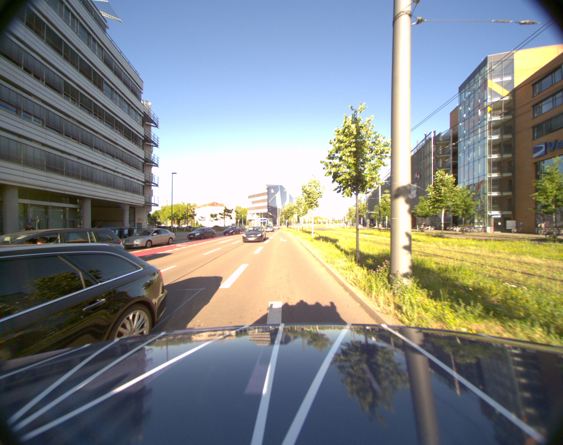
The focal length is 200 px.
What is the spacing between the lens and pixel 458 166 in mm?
47191

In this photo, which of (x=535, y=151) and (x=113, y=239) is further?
(x=535, y=151)

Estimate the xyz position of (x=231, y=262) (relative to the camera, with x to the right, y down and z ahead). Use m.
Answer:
(-2.34, 1.71, 9.09)

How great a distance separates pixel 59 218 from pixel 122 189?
7134mm

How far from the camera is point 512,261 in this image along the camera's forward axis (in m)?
8.92

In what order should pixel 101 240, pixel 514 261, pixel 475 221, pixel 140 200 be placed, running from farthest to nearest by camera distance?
pixel 475 221 > pixel 140 200 > pixel 514 261 > pixel 101 240

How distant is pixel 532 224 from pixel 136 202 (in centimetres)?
5663

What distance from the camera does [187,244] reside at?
707 inches

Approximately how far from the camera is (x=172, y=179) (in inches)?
1023

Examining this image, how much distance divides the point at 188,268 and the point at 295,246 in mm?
7782

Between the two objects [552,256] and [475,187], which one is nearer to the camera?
[552,256]

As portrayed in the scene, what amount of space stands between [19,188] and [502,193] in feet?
190

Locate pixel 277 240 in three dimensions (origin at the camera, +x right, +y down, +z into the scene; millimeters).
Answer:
(-471, 1580, 19719)

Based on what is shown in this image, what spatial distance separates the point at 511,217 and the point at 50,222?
59.3 metres

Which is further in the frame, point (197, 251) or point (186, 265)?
point (197, 251)

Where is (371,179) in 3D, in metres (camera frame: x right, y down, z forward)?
(3.15, -1.59, 7.00)

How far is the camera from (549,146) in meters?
26.8

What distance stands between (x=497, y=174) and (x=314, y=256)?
4296 cm

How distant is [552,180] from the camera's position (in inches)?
763

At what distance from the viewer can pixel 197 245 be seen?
56.8 feet

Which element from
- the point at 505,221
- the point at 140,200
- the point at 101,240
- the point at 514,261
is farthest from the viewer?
the point at 505,221

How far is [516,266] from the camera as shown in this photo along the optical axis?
7.94 meters

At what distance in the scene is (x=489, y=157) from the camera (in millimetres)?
33204
